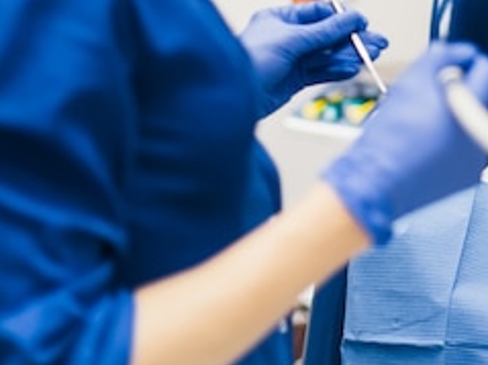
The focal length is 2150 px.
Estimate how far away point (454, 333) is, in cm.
200.9
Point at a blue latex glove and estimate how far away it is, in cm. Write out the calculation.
Location: (413, 143)
Edge pixels: (358, 221), (478, 51)
Size in pixels = sqrt((478 - 358)**2 + (221 - 51)**2) = 208 px
Actual size ~ 13.7 cm
Distance = focal length * actual size / size in pixels = 2150 * 13.7 / 208 = 141.6 cm
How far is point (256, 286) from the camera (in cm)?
137.5
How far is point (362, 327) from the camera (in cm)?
201.0
